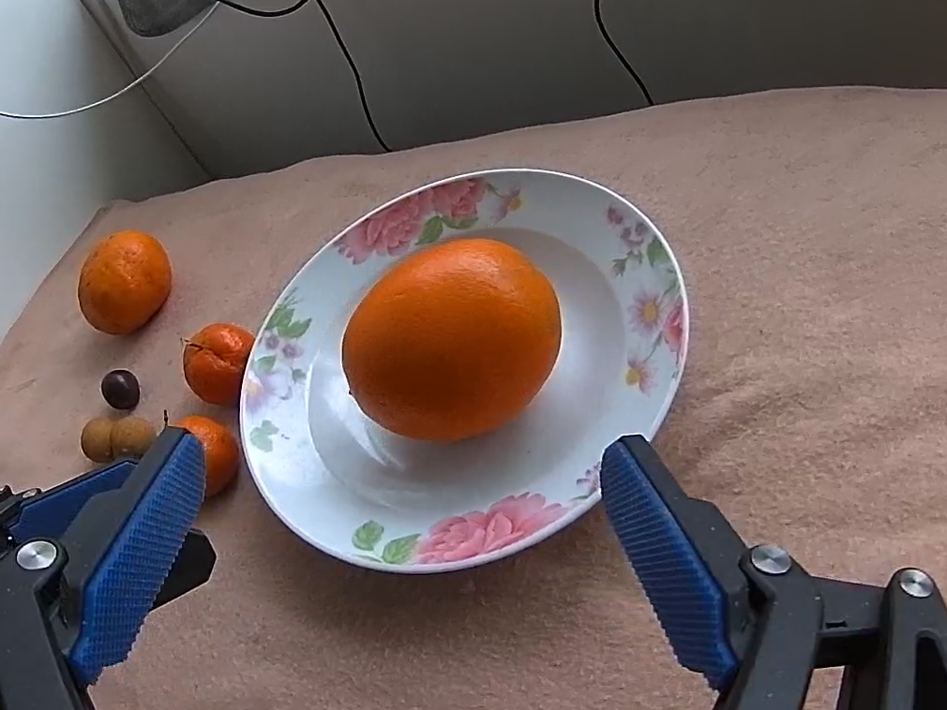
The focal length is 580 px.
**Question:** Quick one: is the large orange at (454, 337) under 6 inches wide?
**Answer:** Yes.

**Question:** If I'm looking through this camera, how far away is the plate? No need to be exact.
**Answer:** 8 inches.

